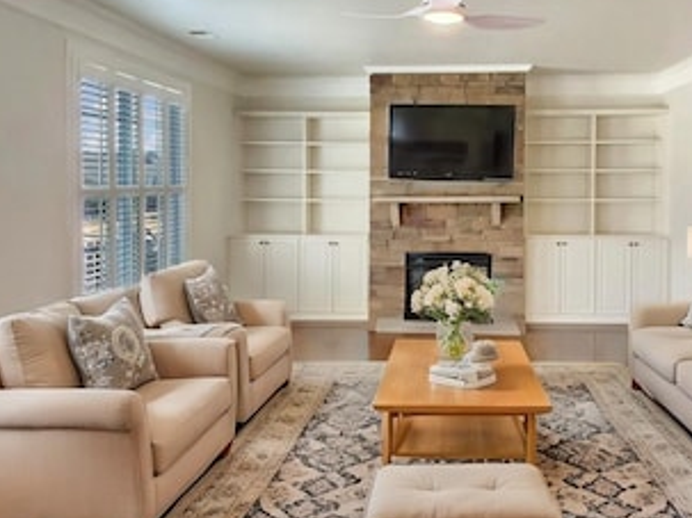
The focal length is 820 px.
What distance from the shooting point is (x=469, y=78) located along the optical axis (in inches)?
324

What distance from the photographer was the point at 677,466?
13.4ft

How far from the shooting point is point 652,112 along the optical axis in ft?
27.6

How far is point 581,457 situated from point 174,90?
15.5 feet

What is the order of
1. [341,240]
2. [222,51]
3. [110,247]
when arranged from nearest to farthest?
[110,247] < [222,51] < [341,240]

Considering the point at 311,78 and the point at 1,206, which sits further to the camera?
the point at 311,78

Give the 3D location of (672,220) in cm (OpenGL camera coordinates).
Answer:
(345, 41, -831)

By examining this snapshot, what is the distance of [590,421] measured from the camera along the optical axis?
4964 mm

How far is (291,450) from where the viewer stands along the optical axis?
181 inches

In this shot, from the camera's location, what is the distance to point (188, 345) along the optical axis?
4.58 metres

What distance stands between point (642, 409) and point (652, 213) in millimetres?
4015

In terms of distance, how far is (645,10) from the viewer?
535cm

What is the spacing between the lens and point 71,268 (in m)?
5.35

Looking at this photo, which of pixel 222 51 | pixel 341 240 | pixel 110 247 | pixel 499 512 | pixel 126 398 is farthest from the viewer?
pixel 341 240

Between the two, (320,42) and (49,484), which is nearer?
(49,484)

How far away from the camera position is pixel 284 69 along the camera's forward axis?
849cm

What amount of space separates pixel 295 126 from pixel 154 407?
18.7ft

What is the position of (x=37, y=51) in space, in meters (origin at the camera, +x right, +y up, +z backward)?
(-1.75, 1.19, -4.96)

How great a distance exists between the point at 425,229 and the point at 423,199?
0.32 m

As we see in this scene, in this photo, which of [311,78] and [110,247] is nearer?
[110,247]

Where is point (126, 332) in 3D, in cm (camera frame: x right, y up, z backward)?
(-108, -37, -420)

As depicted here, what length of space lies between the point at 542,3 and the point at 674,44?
203cm

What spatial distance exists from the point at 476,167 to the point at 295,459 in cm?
462
